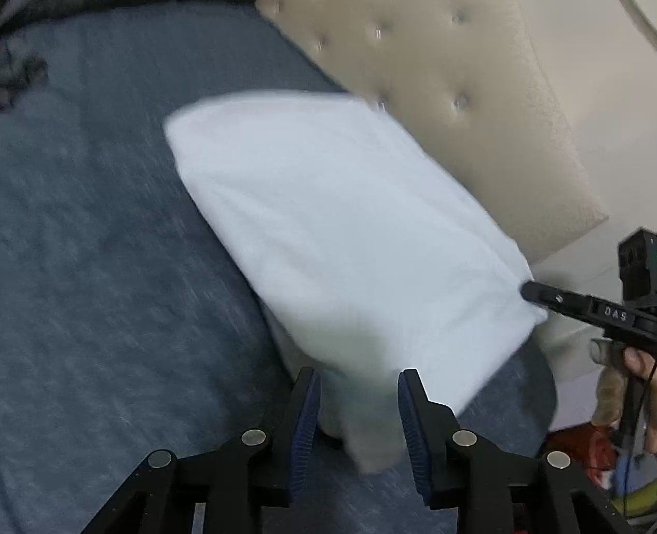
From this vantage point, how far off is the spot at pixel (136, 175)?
27.8 cm.
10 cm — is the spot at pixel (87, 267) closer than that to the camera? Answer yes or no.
No.
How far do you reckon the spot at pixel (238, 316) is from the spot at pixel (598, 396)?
32.8 cm.
